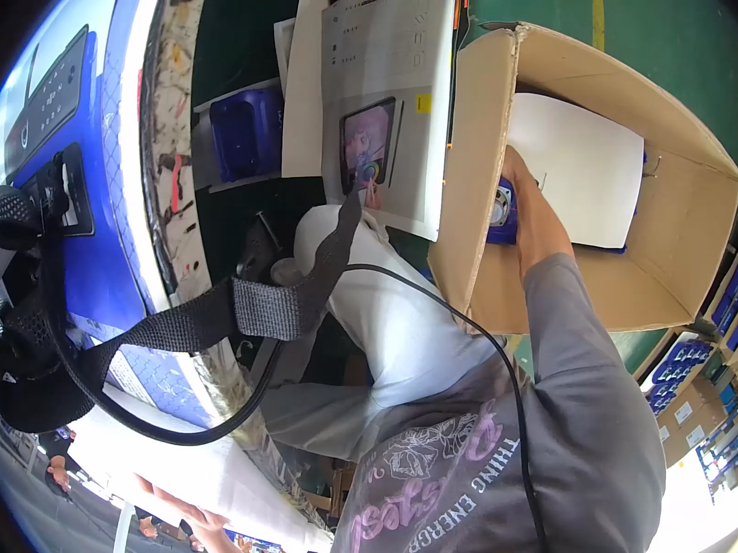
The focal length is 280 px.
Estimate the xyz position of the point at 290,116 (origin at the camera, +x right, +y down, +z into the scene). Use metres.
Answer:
(-0.201, -0.396, 0.600)

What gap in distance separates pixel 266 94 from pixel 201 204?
1.422ft

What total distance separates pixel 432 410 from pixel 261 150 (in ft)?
2.115

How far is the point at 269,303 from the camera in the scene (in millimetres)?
96

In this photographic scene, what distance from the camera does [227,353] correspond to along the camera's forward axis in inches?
4.34

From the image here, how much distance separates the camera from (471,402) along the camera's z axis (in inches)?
14.95

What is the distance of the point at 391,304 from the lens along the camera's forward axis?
0.353 metres

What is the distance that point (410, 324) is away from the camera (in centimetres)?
36.0

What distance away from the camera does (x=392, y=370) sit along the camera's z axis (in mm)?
405

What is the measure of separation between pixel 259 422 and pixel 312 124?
67.1 centimetres

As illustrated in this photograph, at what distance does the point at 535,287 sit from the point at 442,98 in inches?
12.49

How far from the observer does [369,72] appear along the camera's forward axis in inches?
17.70

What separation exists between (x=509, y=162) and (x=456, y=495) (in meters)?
0.545

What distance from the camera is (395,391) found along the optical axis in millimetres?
426

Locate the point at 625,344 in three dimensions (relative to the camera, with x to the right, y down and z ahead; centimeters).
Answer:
(139.5, 36.8, 103.2)

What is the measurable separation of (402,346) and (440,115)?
1.174 feet

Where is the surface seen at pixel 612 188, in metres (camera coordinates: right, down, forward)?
(0.664, -0.252, 0.535)

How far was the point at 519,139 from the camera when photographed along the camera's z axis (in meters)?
0.514
